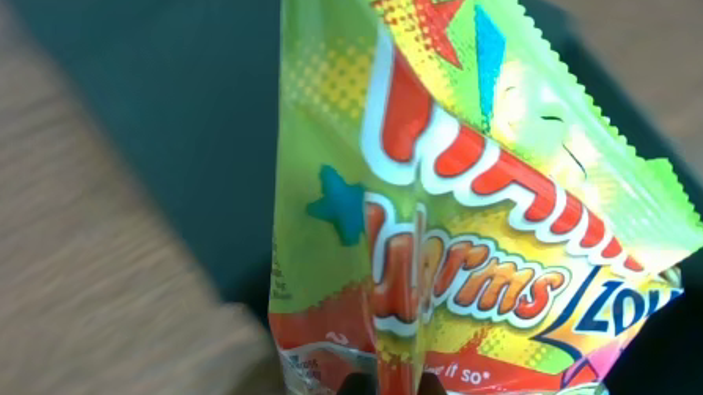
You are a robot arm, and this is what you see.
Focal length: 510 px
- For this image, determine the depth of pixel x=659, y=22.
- 33.0 cm
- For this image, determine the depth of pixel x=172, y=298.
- 27.1 cm
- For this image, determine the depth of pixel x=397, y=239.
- 7.4 cm
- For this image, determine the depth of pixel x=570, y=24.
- 32.4 cm
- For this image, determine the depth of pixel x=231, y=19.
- 30.3 cm
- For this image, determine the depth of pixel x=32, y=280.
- 26.8 cm
